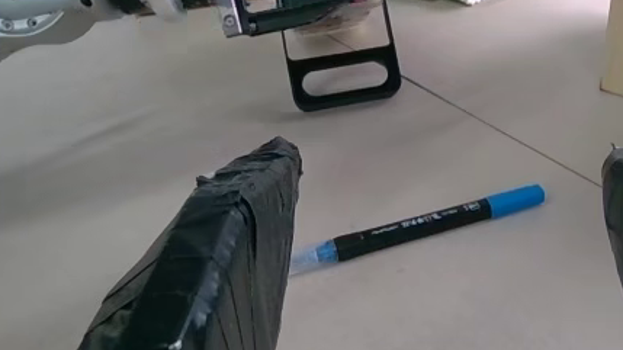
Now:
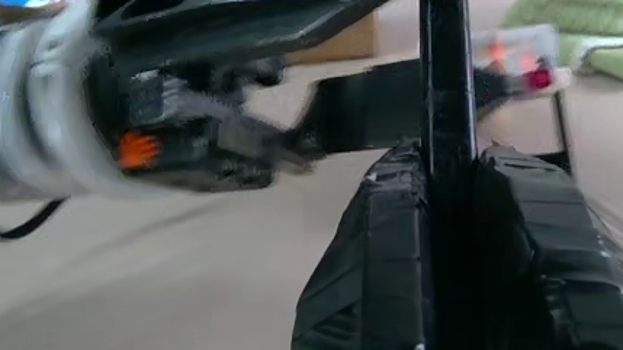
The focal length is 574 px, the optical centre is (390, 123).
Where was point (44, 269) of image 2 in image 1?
[2, 161]
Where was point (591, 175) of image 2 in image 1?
[419, 64]
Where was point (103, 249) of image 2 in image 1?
[48, 143]
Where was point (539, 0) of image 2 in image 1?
out of view
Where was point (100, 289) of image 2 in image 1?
[50, 168]
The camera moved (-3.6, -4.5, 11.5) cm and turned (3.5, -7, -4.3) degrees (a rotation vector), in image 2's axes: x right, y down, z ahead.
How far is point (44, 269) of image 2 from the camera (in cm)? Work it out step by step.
In image 1: (2, 161)
Lens distortion: too large to triangulate
Estimated depth ≈ 29.5 cm
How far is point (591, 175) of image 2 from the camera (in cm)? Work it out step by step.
In image 1: (419, 64)
Lens distortion: small
With the camera's turn undone = (419, 64) rotated by (-3.5, 7, 4.3) degrees = (493, 104)
Parallax in x = 493 − 591 = -98 px
Pixels from centre = 493 − 390 = 103 px
Depth = (focal length × move right − pixels from centre × move ahead) ÷ parallax = (574 × (-3.6) − 103 × 11.5) ÷ (-98) = (-2066.4 − 1184.5) ÷ (-98) = -3250.9 ÷ (-98) = 33.2 cm
